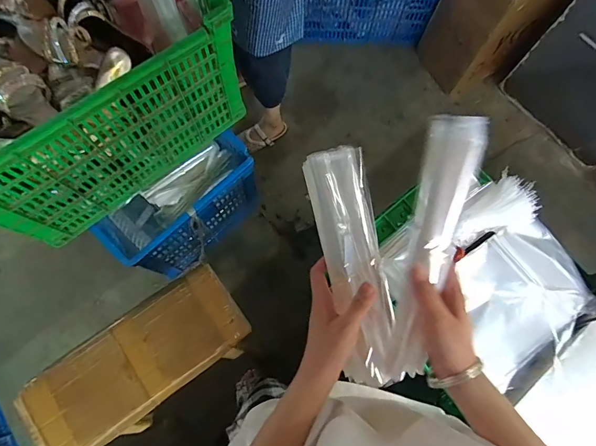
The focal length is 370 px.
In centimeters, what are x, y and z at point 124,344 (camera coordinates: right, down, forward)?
(-38.2, 26.9, 82.4)

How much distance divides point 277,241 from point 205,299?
1.905 ft

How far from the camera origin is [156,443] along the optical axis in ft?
3.931

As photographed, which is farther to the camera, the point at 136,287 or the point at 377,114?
the point at 377,114

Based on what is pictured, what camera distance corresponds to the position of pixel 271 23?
1.084 m

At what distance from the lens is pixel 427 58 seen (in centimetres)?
164.8

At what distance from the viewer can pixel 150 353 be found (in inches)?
32.72

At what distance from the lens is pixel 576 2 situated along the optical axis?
120.1cm

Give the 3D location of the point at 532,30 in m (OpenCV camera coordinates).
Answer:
(0.880, -0.723, 1.408)

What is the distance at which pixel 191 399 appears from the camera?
125.2 centimetres

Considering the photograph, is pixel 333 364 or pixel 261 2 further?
pixel 261 2

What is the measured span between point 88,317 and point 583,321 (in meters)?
1.419

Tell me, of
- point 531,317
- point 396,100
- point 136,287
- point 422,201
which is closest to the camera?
point 422,201

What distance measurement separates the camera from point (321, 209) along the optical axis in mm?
421

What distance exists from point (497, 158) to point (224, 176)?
119.0 cm

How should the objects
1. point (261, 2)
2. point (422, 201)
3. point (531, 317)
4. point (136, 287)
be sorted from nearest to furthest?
point (422, 201)
point (531, 317)
point (261, 2)
point (136, 287)

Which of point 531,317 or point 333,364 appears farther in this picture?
point 531,317

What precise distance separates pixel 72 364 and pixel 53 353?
0.580 metres

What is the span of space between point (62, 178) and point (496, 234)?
90.7cm

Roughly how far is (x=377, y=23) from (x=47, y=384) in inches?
66.16

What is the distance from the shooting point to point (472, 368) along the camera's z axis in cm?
36.6

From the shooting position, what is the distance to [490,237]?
69.9 centimetres

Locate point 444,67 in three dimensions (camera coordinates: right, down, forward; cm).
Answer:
(62.5, -66.4, 159.8)
